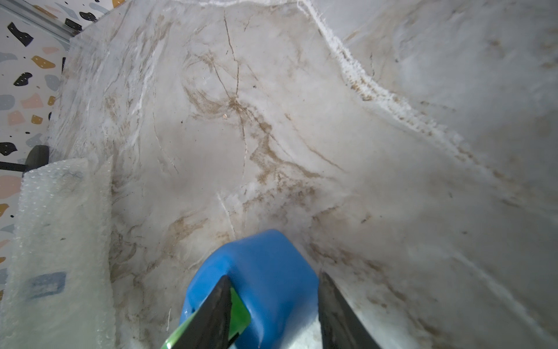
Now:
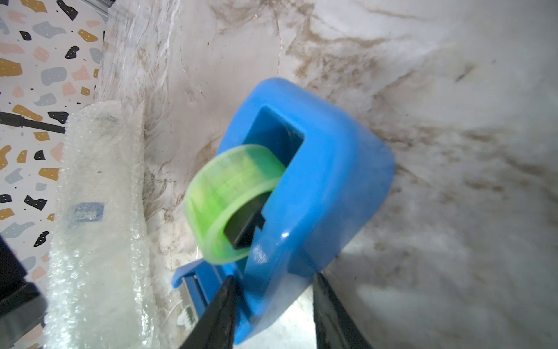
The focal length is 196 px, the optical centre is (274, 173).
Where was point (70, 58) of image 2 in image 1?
[20, 85]
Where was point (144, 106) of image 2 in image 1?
[112, 161]
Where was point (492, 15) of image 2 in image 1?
[380, 183]
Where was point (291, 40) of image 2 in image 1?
[254, 149]
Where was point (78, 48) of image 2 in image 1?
[30, 75]
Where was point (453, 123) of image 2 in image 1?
[360, 253]
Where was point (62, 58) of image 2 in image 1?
[10, 85]
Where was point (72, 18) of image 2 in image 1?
[26, 44]
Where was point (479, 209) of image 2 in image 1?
[374, 318]
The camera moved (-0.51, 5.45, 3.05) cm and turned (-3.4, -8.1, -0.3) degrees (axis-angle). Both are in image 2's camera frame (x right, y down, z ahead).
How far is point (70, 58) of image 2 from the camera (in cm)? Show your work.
In image 1: (20, 85)
Lens distortion: small, but non-square pixels can throw off triangulation
Estimated depth: about 55.0 cm
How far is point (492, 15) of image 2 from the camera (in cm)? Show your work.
In image 1: (380, 183)
Lens distortion: small, but non-square pixels can throw off triangulation
Estimated depth: about 7.2 cm
